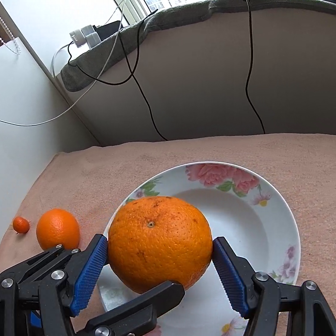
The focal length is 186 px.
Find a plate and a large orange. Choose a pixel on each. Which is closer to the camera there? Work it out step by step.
Plate: at (274, 211), depth ≈ 12.8 cm
Large orange: at (160, 244), depth ≈ 9.8 cm
Compare the depths: 9.8 < 12.8
Answer: large orange
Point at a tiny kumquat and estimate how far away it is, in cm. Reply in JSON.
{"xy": [21, 225], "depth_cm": 30.9}
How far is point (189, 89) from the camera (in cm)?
32.6
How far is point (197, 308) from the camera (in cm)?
12.7
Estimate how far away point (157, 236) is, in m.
0.100
